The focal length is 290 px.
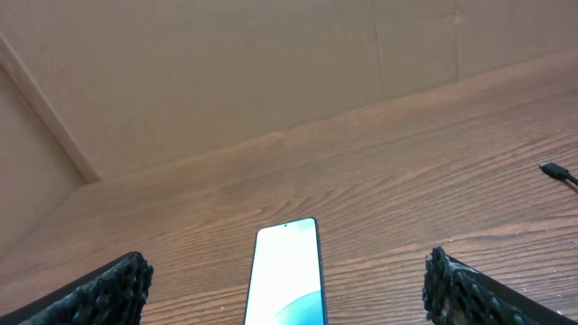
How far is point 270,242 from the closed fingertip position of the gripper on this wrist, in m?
0.25

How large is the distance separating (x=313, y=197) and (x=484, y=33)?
0.46 meters

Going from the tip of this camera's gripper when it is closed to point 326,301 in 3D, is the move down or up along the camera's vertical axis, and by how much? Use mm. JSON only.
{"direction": "down", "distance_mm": 91}

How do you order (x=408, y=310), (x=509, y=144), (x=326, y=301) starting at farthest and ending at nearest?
(x=509, y=144) → (x=326, y=301) → (x=408, y=310)

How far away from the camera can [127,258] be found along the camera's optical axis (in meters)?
0.09

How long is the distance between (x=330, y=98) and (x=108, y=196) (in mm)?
497

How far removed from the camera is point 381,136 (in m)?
0.48

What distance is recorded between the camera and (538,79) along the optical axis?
48.5 centimetres

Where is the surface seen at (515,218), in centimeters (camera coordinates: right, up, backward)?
(21.6, -5.4, -27.8)

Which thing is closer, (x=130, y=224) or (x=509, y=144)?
(x=509, y=144)

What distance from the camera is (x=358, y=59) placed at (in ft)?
1.84

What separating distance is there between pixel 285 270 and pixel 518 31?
1.981 ft

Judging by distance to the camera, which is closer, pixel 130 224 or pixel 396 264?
pixel 396 264

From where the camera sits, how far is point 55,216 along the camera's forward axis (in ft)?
1.95

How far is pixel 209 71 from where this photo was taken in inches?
22.43

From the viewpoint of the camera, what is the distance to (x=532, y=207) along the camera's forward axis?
28.3cm

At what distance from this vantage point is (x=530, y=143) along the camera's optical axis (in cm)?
36.1

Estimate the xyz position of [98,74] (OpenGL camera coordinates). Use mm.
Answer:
(-375, 174, -571)

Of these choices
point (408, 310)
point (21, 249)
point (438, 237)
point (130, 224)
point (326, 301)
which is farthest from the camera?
point (21, 249)

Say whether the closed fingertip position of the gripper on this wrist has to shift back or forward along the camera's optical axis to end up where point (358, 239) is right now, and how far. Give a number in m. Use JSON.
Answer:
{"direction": "forward", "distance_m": 0.218}

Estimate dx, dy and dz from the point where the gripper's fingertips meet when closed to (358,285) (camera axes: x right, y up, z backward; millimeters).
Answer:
(64, -79, -173)

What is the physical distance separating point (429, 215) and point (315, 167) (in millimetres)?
190

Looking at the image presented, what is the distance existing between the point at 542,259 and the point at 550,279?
1.9 centimetres

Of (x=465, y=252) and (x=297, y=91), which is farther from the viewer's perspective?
(x=297, y=91)

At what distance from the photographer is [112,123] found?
24.41 inches

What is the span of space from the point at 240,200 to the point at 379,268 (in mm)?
234

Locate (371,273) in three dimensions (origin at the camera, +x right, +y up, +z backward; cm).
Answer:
(7.7, -10.3, -27.5)
